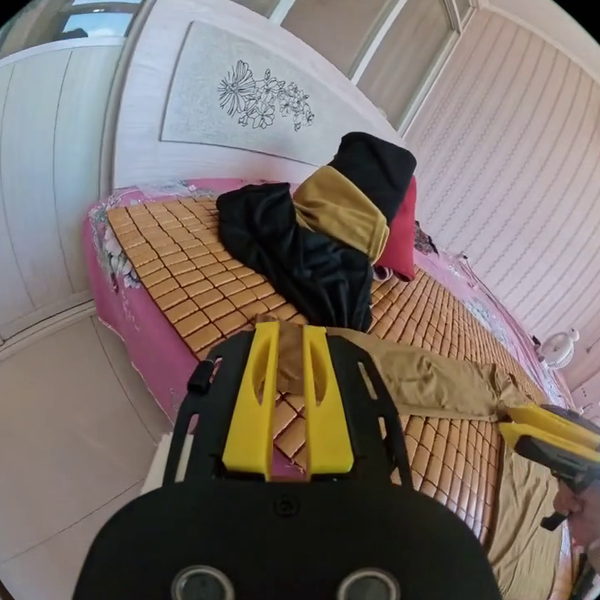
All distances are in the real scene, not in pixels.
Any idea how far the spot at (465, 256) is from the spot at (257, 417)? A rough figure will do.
approx. 194 centimeters
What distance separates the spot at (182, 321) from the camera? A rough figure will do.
approx. 25 centimeters
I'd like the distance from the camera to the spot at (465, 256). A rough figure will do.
approx. 149 centimeters
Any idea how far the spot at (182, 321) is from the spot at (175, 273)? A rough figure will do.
approx. 8 centimeters
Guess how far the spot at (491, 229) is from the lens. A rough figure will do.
approx. 131 centimeters
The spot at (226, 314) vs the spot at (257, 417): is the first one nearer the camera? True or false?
false
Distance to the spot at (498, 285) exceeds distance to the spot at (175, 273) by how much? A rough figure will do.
approx. 110 centimeters
